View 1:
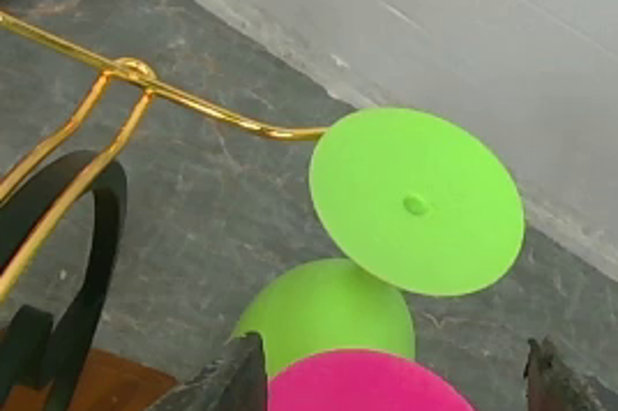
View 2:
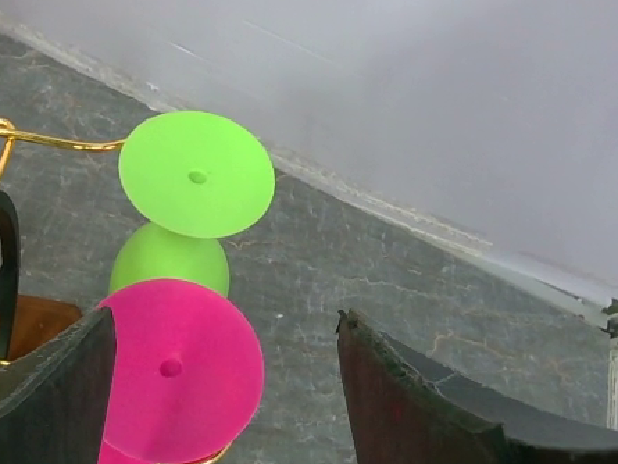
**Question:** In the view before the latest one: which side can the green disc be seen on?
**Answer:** Right.

